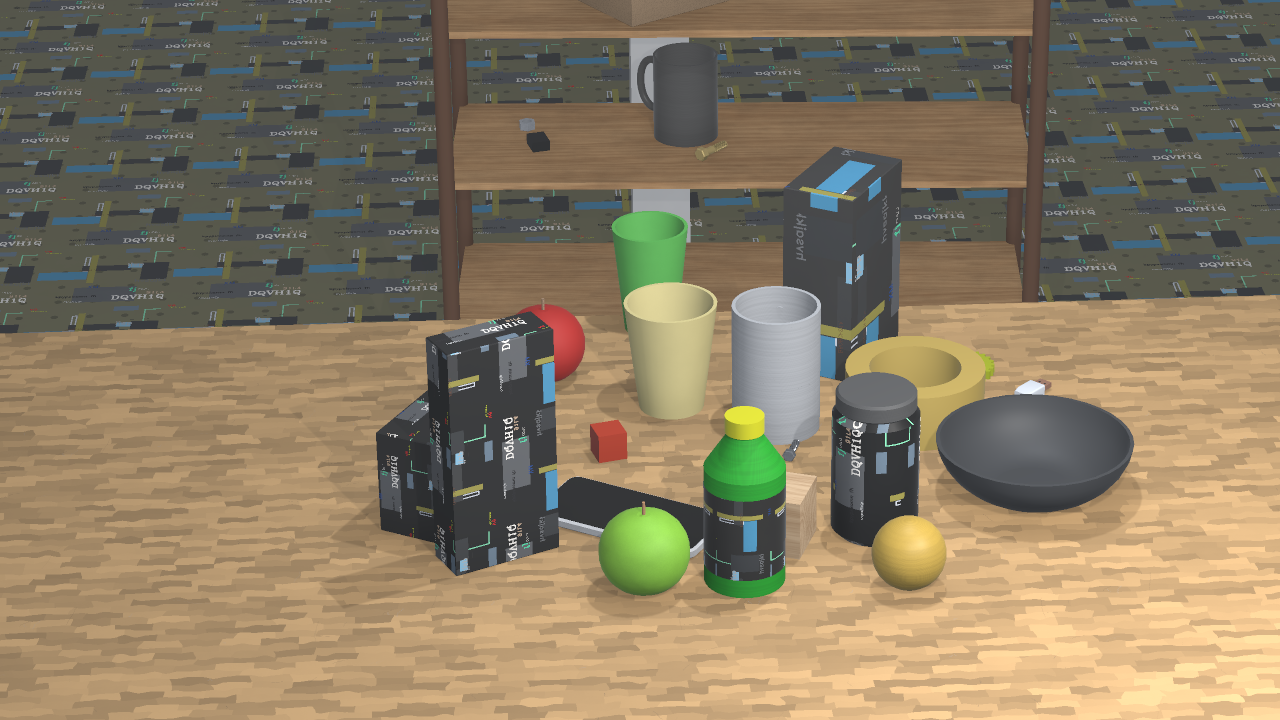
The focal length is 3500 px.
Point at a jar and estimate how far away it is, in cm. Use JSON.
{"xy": [874, 454], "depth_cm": 267.2}
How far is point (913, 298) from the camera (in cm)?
459.5
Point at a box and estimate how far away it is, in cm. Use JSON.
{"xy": [846, 248], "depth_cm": 291.2}
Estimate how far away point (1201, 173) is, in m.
5.479
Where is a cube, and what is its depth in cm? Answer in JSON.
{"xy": [608, 441], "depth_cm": 283.8}
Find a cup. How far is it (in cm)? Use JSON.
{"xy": [670, 346], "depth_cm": 287.1}
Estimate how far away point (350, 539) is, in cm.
273.7
